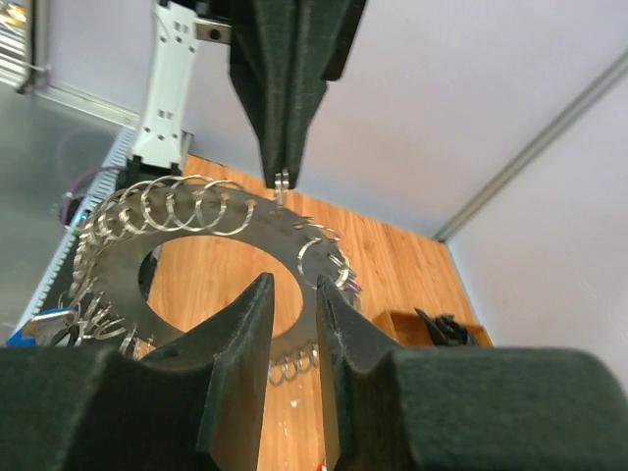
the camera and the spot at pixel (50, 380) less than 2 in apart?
yep
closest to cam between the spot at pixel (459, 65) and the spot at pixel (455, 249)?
the spot at pixel (459, 65)
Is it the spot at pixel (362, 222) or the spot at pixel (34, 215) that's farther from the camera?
the spot at pixel (362, 222)
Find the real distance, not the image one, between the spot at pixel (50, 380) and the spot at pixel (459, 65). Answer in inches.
34.2 in
